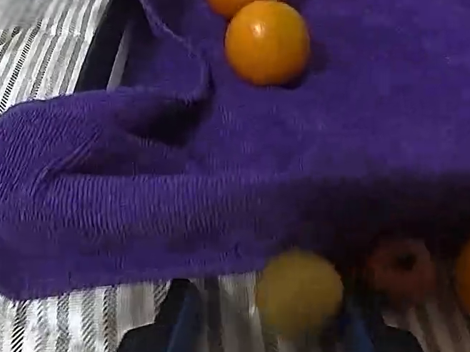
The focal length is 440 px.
[INFO] required jaw opening for the yellowish-green fruit located at (301,285): 0.022 metres
[INFO] sensor-to-yellowish-green fruit located at (301,285) distance: 0.107 metres
[INFO] range to the purple towel located at (440,114): 0.170 metres
